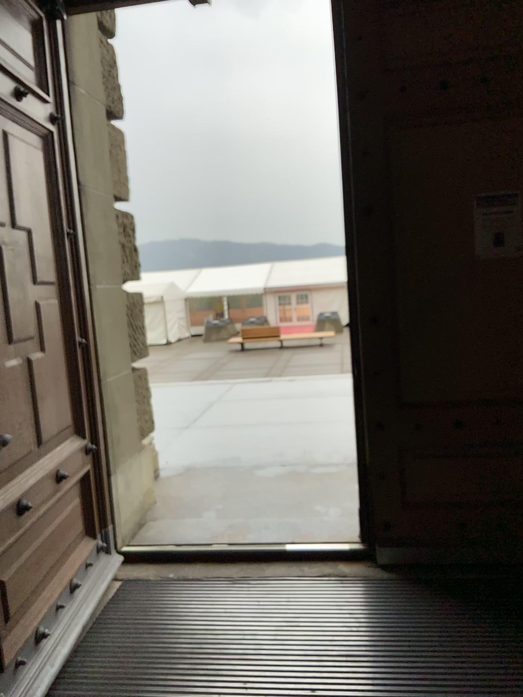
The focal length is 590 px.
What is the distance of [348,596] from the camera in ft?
8.73

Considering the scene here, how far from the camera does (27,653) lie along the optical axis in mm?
2109

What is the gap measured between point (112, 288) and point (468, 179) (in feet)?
6.39

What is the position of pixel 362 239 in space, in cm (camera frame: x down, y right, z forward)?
(-51, 47, 279)

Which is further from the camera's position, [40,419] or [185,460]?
[185,460]

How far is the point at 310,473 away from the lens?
13.9 feet

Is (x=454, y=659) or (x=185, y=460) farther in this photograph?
(x=185, y=460)

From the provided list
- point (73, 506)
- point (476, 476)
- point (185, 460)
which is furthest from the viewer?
point (185, 460)

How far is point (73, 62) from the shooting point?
2.90 metres

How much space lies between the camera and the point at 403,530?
115 inches

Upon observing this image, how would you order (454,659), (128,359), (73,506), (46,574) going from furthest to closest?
(128,359) → (73,506) → (46,574) → (454,659)

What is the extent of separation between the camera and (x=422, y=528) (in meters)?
2.91

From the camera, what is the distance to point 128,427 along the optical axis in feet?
11.8

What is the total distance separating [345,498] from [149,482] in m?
1.34

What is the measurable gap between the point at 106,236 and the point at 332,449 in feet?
8.48

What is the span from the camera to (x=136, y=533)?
341cm

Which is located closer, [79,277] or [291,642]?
[291,642]

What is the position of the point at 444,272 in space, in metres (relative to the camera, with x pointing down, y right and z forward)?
(-0.35, 0.86, 2.76)

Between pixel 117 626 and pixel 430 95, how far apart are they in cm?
275

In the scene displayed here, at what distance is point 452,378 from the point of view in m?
2.81

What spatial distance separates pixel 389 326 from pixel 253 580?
55.4 inches

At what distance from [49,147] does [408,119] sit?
5.38 ft

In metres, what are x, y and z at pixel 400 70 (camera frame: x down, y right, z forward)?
(-1.27, 0.63, 2.69)
